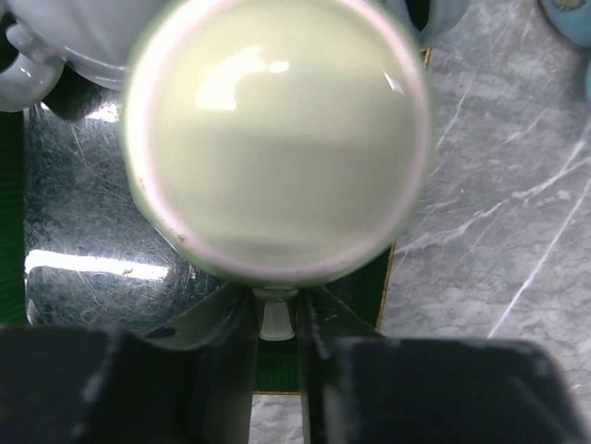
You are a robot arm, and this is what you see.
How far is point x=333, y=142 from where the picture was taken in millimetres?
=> 86
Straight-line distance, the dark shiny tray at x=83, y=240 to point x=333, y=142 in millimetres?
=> 141
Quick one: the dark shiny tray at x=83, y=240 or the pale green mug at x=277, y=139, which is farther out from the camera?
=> dark shiny tray
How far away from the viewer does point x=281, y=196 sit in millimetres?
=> 87
